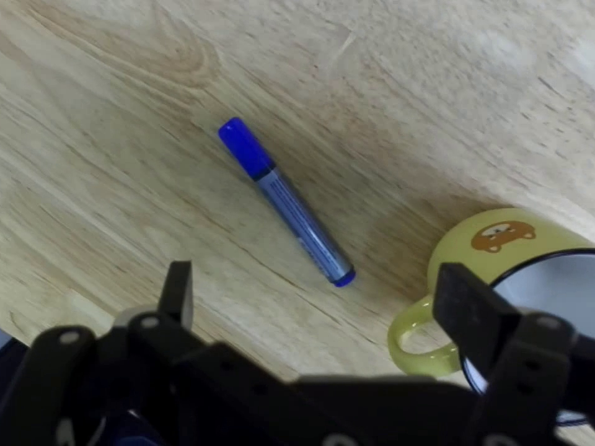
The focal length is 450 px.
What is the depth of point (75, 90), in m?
0.293
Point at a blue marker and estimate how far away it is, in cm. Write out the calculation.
Pixel: (289, 203)
Endpoints: (226, 122), (348, 283)
Span in the image = sqrt((348 - 226)**2 + (283 - 122)**2) = 202 px
True span ~ 12.7 cm
Depth = focal length * true span / span in the image = 450 * 12.7 / 202 = 28.3 cm
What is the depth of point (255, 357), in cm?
34.1
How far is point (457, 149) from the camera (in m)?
0.273
